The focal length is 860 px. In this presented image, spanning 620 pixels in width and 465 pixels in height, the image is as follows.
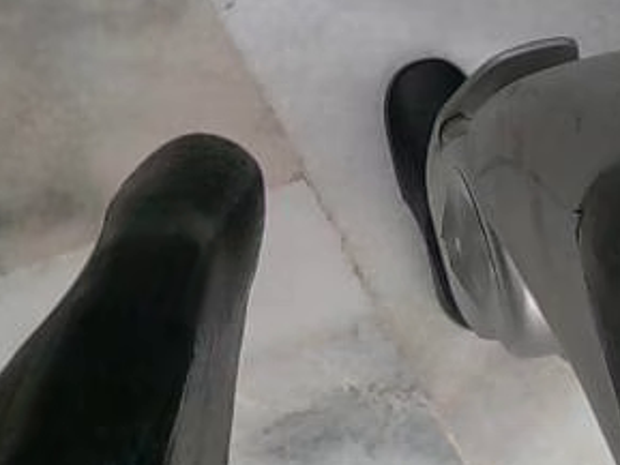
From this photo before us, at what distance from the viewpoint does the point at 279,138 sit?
58.7 centimetres

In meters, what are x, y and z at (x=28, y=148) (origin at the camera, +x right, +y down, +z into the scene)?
(-0.194, -0.058, 0.598)

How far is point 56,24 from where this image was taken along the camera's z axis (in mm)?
582

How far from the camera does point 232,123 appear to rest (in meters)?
0.587

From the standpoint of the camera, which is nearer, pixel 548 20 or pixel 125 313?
pixel 125 313

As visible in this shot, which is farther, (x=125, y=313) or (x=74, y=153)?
(x=74, y=153)

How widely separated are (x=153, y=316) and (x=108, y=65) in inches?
21.54

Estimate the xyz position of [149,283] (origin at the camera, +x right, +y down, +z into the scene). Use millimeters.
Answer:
(-13, 4, 70)

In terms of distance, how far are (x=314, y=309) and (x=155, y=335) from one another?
21.37 inches

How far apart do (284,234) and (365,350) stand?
9.9 cm

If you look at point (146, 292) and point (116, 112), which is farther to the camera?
point (116, 112)

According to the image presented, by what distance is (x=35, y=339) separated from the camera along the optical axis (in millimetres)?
69

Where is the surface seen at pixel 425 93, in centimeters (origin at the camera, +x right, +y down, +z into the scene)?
(7.4, -9.1, 55.5)

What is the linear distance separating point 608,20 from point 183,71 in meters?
0.290

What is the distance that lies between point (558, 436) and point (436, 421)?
9.1cm

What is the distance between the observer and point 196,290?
70mm

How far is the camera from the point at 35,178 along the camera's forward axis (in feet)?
1.975

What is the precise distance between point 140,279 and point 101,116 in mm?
544

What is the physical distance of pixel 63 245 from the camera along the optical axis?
60.9 cm

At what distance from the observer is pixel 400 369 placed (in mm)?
611

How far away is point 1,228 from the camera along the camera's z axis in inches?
23.98
